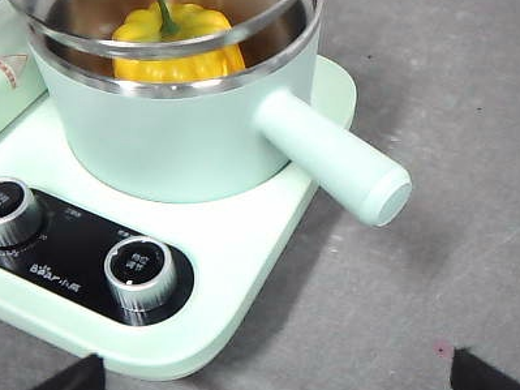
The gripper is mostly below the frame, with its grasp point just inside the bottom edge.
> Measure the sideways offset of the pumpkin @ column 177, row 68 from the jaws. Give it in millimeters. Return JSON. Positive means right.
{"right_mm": -48}
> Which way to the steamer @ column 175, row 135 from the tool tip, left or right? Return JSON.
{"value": "left"}
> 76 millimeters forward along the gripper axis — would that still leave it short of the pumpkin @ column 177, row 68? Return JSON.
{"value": true}
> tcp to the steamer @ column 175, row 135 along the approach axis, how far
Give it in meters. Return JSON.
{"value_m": 0.184}
